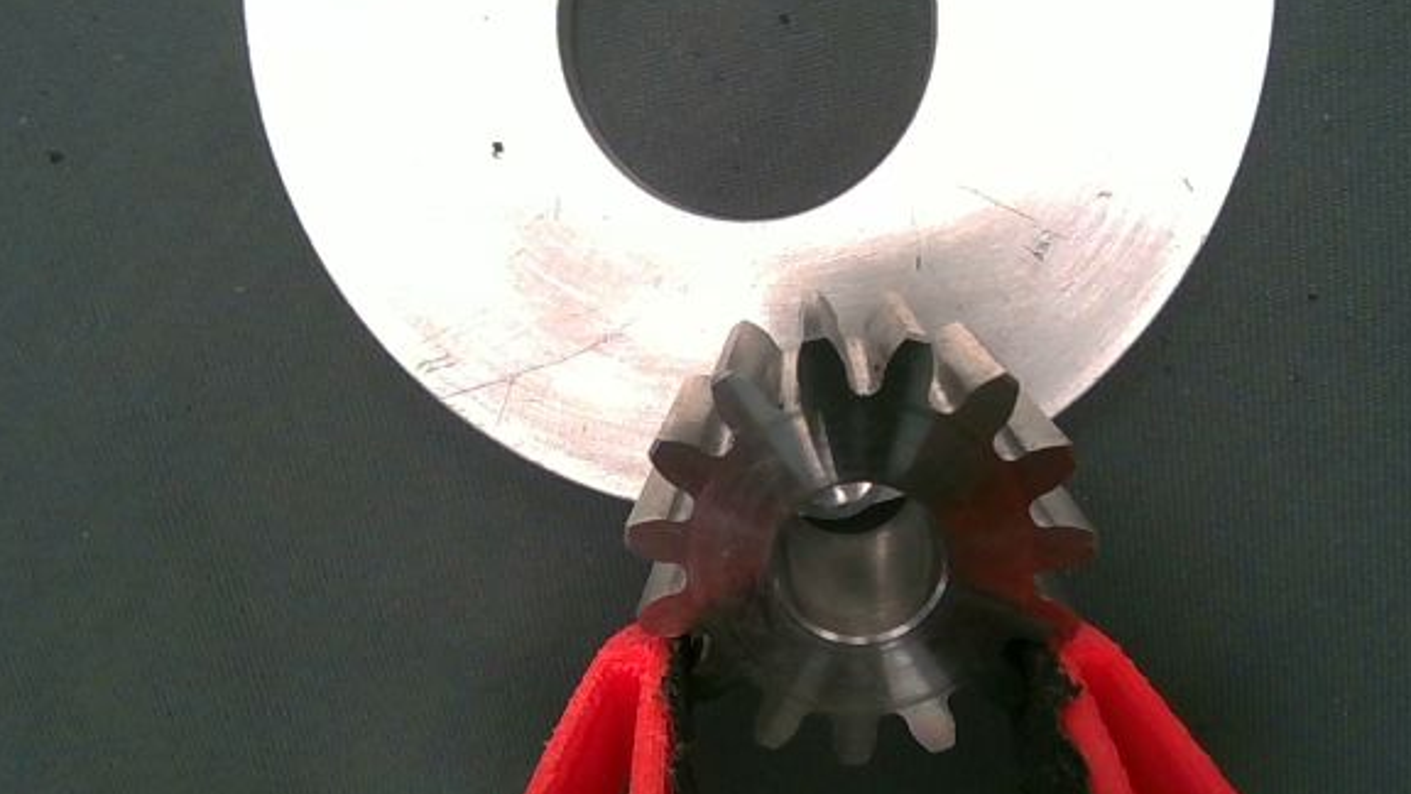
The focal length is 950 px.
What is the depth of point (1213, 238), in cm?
13.6
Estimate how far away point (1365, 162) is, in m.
0.133
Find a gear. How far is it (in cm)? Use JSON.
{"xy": [799, 550], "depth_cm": 9.0}
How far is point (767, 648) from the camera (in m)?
0.086
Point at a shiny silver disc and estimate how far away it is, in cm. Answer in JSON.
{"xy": [1049, 192], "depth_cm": 13.2}
